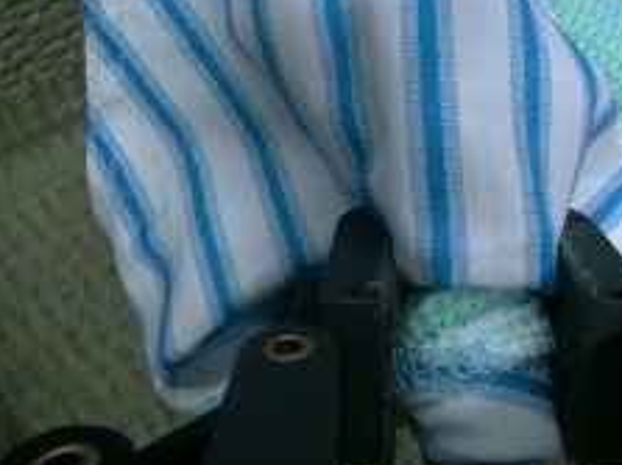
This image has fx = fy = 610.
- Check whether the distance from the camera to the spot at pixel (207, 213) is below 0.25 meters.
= Yes
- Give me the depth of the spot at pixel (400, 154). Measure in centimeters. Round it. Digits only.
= 8
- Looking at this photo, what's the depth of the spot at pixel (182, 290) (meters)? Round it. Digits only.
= 0.11
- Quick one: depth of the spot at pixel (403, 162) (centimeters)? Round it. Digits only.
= 8
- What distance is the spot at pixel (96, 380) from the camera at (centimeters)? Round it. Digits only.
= 30
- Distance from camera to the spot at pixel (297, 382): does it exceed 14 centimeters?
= No
